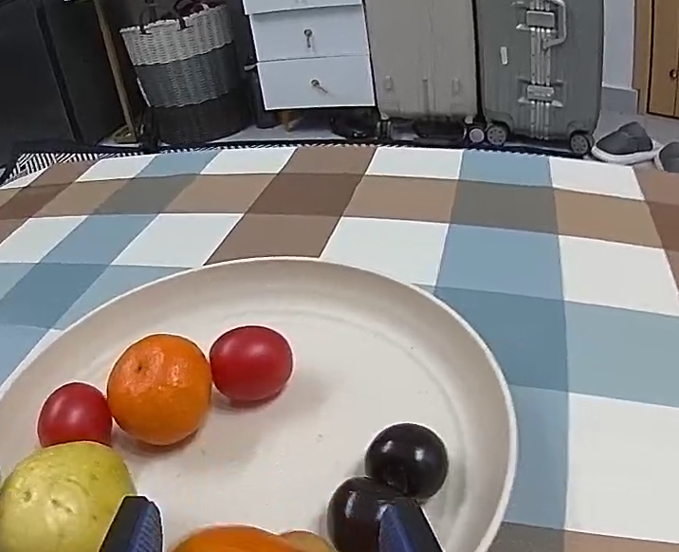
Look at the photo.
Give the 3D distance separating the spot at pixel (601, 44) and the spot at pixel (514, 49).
About 31.3 centimeters apart.
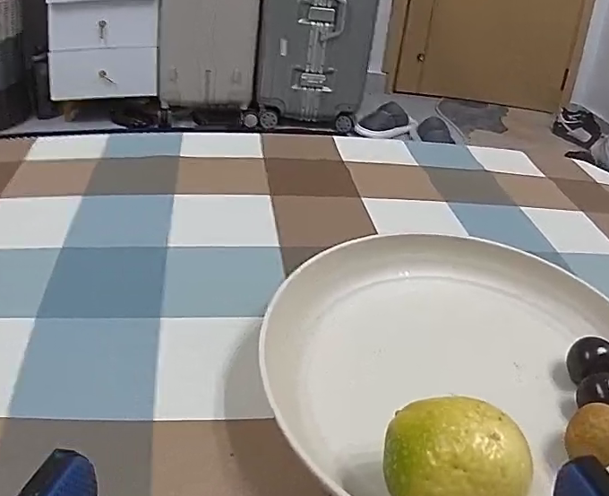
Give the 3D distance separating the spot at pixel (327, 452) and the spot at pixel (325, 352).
About 6.8 centimeters apart.
